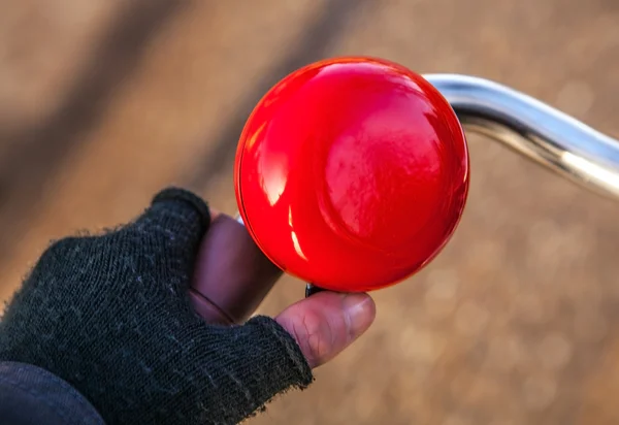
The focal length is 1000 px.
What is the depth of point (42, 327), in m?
0.387
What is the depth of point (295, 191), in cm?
33.4
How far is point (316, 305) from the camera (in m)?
0.392
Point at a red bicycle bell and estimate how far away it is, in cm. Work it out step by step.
Pixel: (352, 174)
Edge pixels: (263, 251), (441, 96)
Size in pixels = √((441 - 263)² + (251 - 96)²) = 236 px
Real size ≈ 7.9 cm
Depth = focal length · real size / size in pixels = 1000 · 7.9 / 236 = 33.5 cm
